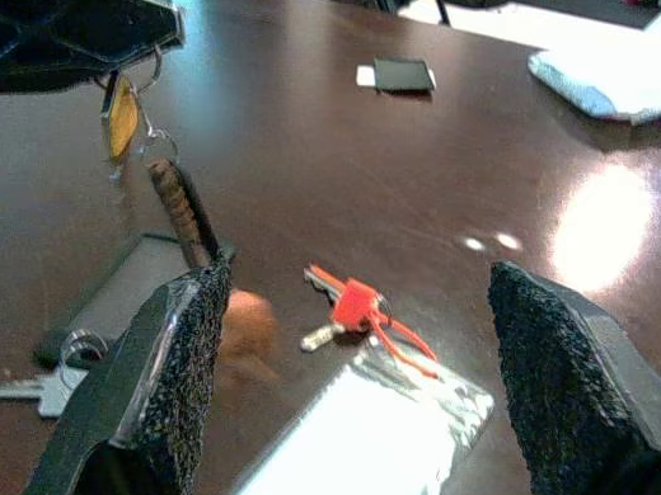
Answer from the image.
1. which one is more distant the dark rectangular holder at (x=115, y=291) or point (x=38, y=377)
the dark rectangular holder at (x=115, y=291)
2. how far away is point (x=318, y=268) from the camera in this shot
12.0 inches
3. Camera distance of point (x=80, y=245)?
12.4 inches
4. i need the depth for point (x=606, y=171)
16.0 inches
